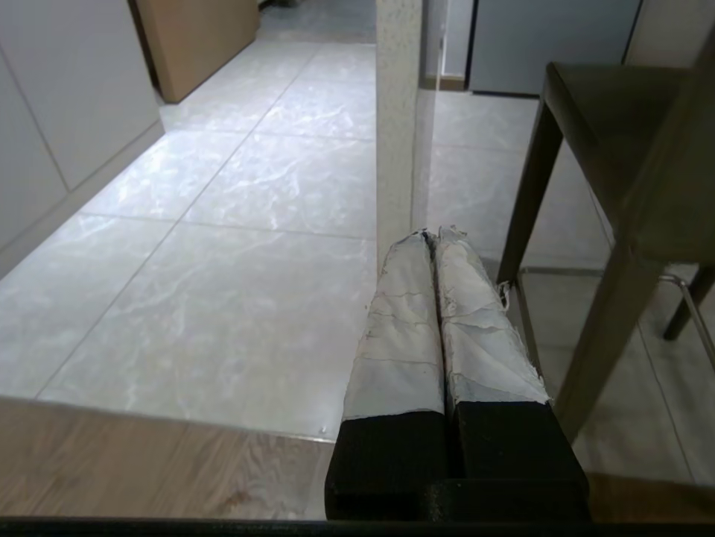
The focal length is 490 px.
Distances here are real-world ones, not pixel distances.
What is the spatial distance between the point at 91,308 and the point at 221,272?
0.950ft

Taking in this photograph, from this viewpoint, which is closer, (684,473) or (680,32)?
(684,473)

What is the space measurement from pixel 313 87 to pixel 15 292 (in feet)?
4.674

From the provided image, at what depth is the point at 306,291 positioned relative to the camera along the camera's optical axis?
1145mm

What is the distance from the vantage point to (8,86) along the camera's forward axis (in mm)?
1172

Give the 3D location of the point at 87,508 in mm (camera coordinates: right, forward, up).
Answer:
(-423, 777, -377)

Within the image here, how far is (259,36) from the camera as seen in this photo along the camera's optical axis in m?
2.766

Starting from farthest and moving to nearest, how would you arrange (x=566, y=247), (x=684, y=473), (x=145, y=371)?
(x=566, y=247) → (x=145, y=371) → (x=684, y=473)

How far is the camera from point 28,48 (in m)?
1.217

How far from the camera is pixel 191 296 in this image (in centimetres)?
113.8

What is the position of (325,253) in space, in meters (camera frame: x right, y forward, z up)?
(-0.079, 1.254, 0.037)

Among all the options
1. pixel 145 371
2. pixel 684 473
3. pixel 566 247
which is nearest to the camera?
pixel 684 473

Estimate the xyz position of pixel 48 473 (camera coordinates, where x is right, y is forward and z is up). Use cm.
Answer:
(-51.0, 82.1, -34.0)

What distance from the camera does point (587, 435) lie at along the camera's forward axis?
841mm

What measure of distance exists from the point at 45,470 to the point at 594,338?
874 millimetres

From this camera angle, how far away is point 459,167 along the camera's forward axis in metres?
1.592

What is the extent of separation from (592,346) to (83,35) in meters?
1.520

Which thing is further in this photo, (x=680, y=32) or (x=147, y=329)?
(x=680, y=32)

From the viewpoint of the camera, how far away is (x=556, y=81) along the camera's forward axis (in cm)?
65.2

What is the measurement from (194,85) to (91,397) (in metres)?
1.603

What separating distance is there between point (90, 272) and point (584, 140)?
44.76 inches

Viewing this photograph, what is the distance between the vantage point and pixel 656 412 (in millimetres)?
869

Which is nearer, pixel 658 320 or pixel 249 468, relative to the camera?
pixel 249 468
